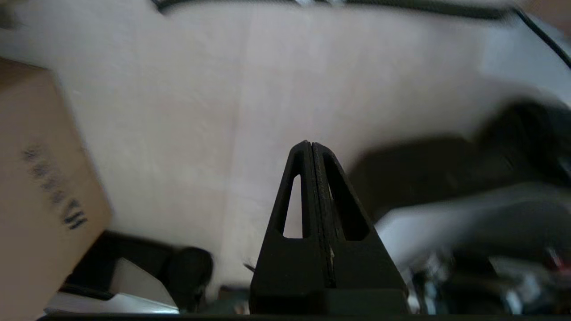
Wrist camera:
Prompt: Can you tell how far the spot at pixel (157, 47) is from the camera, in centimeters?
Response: Its depth is about 55.7cm.

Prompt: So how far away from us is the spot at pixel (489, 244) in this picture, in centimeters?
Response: Depth: 37.0cm.

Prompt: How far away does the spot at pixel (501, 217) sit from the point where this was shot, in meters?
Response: About 0.323m.

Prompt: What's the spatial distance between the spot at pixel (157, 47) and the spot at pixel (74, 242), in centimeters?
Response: About 58.4cm, straight-line.

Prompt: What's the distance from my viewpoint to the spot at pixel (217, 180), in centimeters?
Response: Maybe 74.0cm.

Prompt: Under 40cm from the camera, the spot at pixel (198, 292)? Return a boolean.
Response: false

